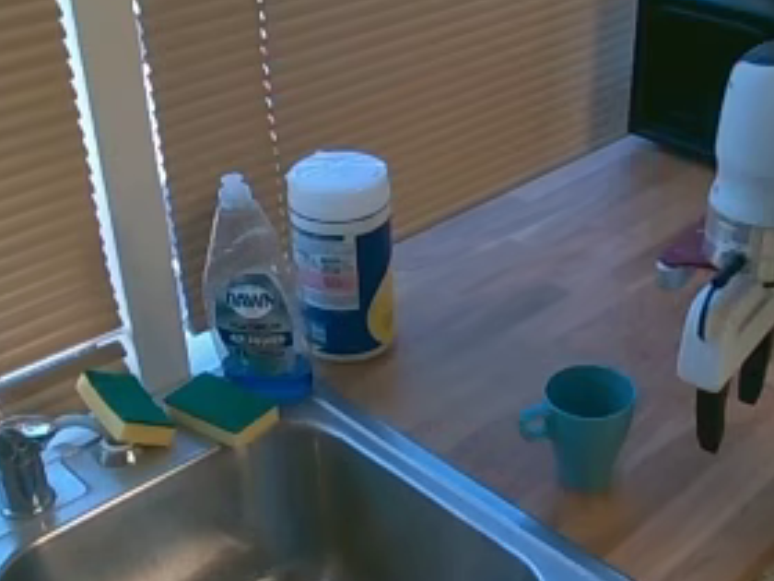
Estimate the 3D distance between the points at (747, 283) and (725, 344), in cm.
5.4
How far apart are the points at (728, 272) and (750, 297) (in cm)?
3.3
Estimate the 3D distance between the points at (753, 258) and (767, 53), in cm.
15.7
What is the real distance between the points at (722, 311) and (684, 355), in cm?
5.0
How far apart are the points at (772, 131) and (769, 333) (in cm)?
23.6
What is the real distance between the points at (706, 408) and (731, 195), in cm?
19.1
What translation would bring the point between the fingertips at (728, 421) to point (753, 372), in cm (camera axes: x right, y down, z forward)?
2.5, -4.4, 1.0
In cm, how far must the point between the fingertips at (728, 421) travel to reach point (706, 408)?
7.3
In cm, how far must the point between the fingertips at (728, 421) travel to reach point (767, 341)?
8.0
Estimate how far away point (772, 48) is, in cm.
82.4
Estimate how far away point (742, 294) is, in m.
0.862
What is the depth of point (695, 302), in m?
0.860
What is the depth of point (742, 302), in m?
0.862
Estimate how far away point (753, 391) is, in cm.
102.1
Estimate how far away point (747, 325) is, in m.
0.892
